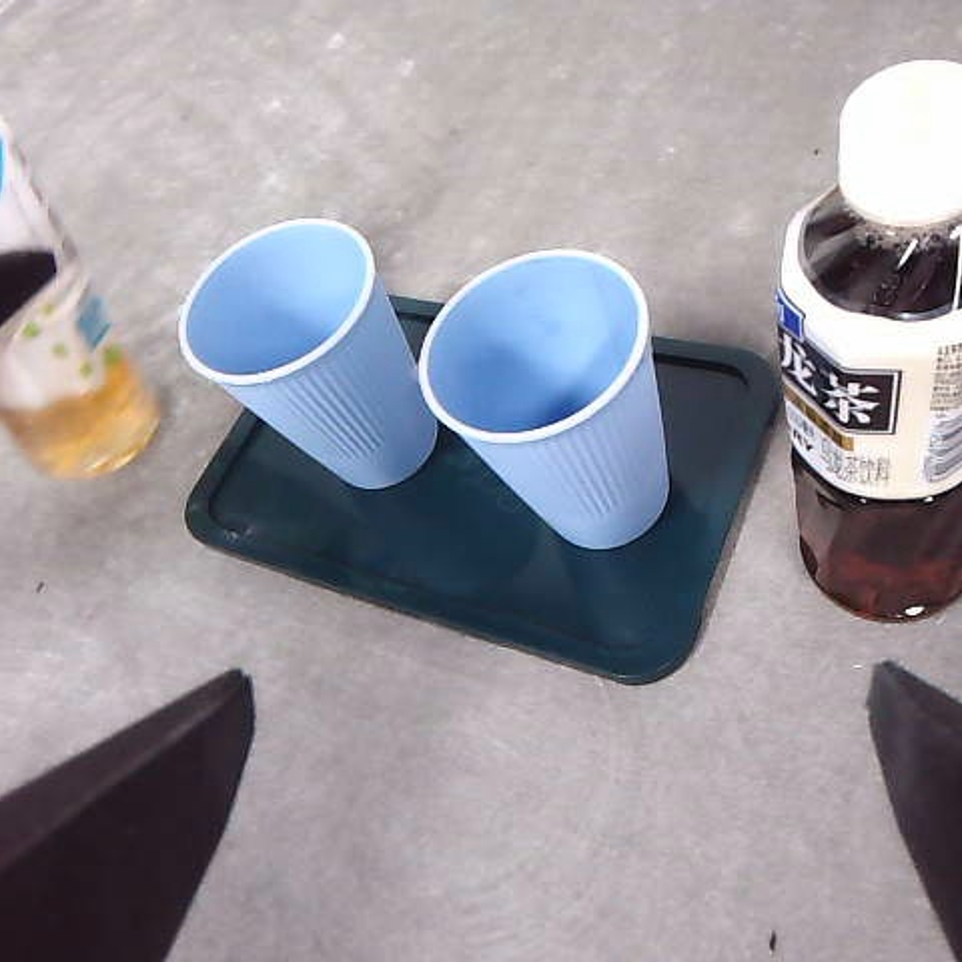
How far above or below the gripper's pointing line is the white cap at column 920, row 121 in the wrist camera image, in centimeters? -> up 7.3 cm
How far does the arm still need to advance before the fingertips are even with the black tray at column 439, row 546, in centimeters? -> 26.4 cm
Where is the white cap at column 920, row 121 left-right relative to the gripper fingers, and how far, in centimeters? -> right 7.4 cm
If you want to line up with the dark tea bottle at column 916, row 265, is it a left or a right move? -> right
how far till the fingertips are even with the dark tea bottle at column 916, row 265
Use centimeters. -> 9.7 cm
what's the forward distance to the white cap at column 920, row 121 from the fingertips along the tool axis
Use centimeters. -> 9.8 cm
How much do the fingers need to go left or right to get in line with the black tray at column 439, row 546, in centimeters? -> left 5.5 cm
